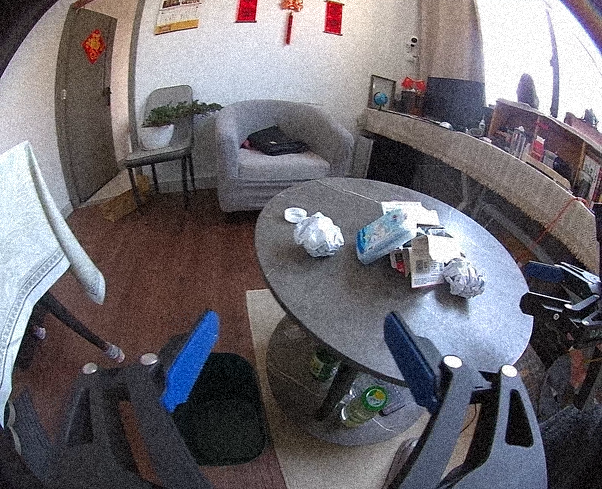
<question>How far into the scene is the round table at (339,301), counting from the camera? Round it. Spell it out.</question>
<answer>Twenty-two centimetres.</answer>
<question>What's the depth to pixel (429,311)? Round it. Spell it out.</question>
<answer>Twenty-one centimetres.</answer>
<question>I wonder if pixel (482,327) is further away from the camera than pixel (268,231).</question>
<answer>No.</answer>
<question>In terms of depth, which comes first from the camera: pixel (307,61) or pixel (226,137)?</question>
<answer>Pixel (226,137).</answer>
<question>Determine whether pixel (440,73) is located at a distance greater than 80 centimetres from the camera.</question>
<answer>Yes.</answer>
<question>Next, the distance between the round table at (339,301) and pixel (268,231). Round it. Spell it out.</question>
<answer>Fourteen centimetres.</answer>
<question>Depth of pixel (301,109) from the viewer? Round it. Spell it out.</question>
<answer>One hundred thirty-two centimetres.</answer>
